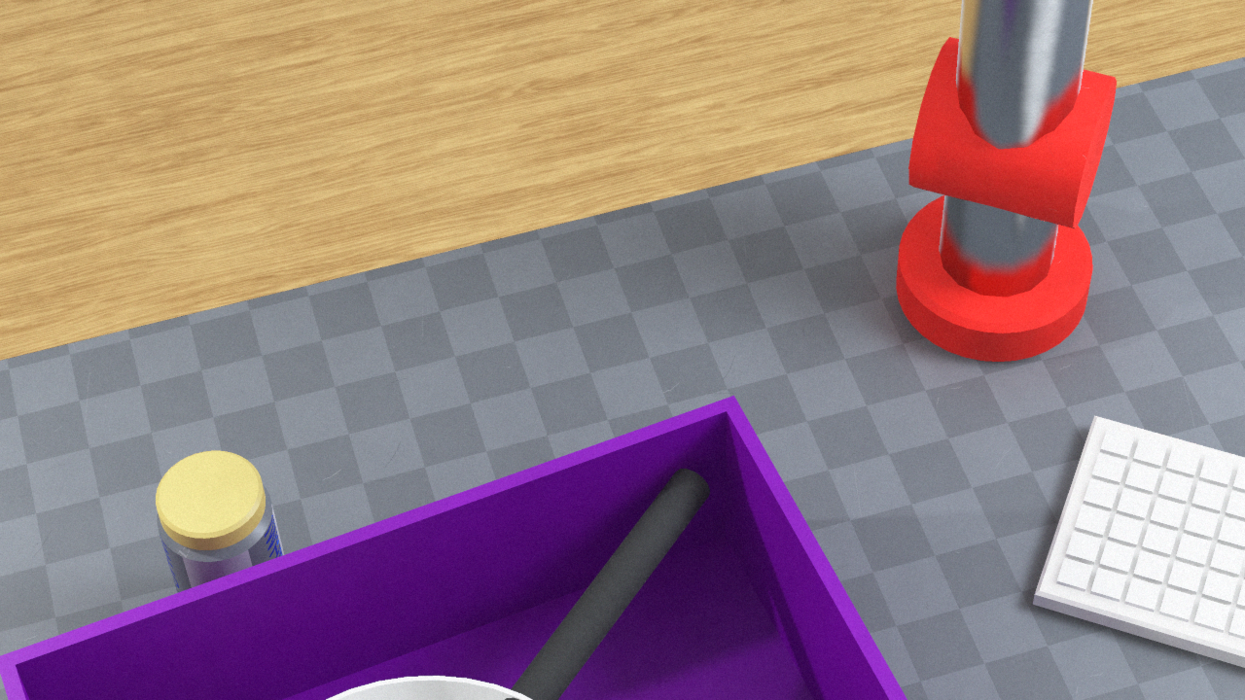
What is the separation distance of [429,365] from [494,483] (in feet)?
0.71

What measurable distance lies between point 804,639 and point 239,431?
14.52 inches

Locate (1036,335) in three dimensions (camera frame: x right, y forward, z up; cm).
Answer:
(24.2, 146.5, 0.8)

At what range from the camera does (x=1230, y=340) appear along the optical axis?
148.9 cm

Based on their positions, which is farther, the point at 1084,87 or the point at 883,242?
the point at 883,242

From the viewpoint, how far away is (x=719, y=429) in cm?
132.6

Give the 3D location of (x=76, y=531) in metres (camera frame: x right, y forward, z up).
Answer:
(-0.311, 1.426, -0.103)

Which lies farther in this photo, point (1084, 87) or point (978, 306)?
point (978, 306)

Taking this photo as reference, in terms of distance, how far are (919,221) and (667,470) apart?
0.892ft

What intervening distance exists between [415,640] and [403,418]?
162 mm

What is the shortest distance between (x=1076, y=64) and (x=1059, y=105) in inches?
1.08

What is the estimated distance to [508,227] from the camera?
2523 millimetres

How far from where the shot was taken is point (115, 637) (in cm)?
124.8

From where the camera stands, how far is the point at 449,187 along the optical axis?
2.56m

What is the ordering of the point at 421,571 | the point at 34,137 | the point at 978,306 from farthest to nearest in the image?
the point at 34,137 > the point at 978,306 > the point at 421,571

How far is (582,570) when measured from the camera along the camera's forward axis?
1.37 m

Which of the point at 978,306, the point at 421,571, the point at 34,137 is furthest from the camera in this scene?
the point at 34,137

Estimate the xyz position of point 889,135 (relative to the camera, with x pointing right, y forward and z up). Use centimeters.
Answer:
(27.6, 258.7, 22.2)

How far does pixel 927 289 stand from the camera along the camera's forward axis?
4.838ft

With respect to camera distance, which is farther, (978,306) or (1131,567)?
(978,306)

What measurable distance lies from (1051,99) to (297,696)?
1.696 ft

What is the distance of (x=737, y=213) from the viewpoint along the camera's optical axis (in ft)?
5.13

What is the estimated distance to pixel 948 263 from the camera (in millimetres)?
1475
